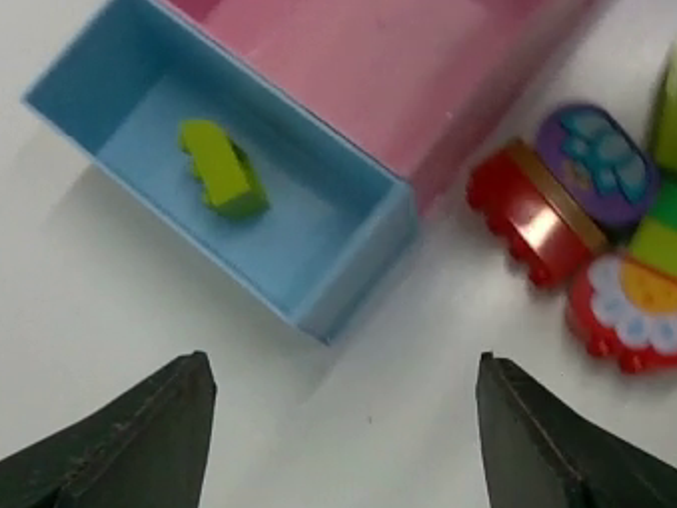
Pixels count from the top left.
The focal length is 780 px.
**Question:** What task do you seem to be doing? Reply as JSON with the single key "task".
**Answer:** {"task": "sorting toy building blocks into boxes"}

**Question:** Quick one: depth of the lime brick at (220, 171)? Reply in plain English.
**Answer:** Looks like 14.5 inches.

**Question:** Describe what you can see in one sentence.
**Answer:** Two dark gripper fingers reach over a white surface with a light blue box holding a lime green toy block, part of a pink box beside it, and a group of colourful toy blocks on the right.

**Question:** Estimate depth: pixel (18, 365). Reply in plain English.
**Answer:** Around 15.7 inches.

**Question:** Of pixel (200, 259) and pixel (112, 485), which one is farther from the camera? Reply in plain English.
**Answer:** Pixel (200, 259) lies farther out.

